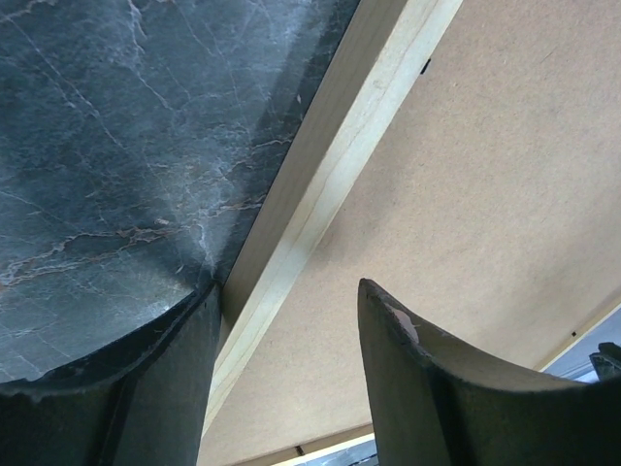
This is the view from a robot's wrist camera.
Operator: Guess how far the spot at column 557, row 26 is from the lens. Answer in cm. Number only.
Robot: 13.1
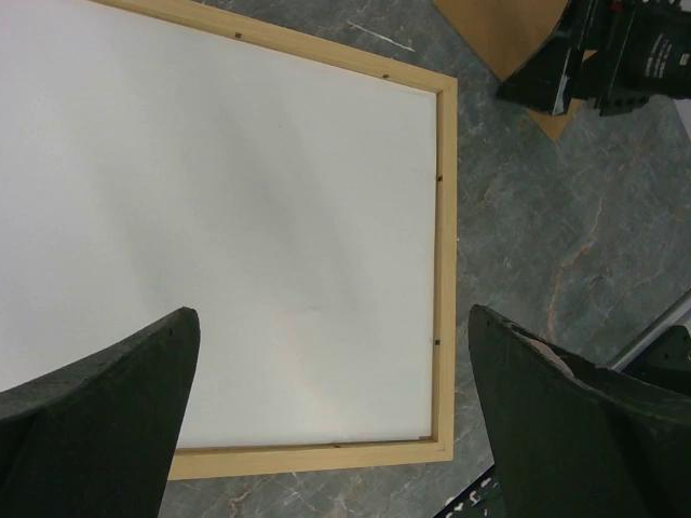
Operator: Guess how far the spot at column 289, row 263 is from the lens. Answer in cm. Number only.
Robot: 36.3
